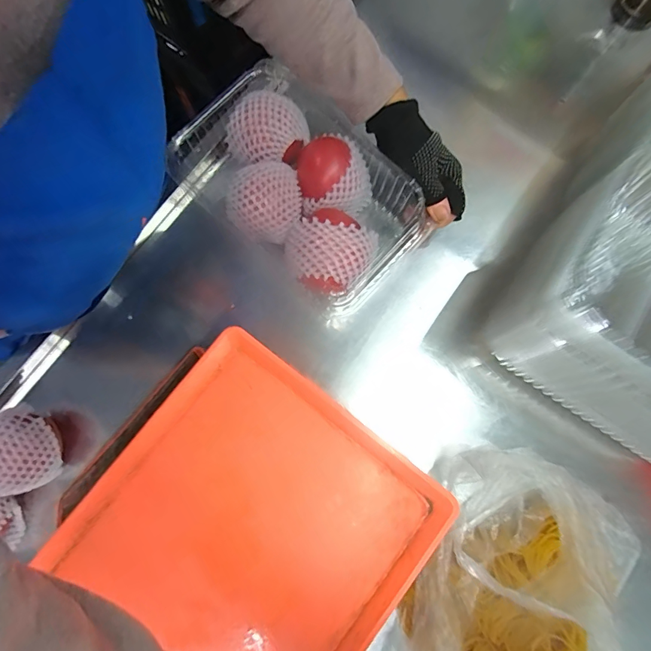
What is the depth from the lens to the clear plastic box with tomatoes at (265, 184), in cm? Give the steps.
Edges: (193, 119), (380, 287)
Real size across the view ≈ 28.5 cm
Size in the image = √((380 - 193)² + (287 - 119)²) = 251 px
Focal length ≈ 410 px
Depth = focal length · real size / size in the image = 410 · 28.5 / 251 = 46.6 cm
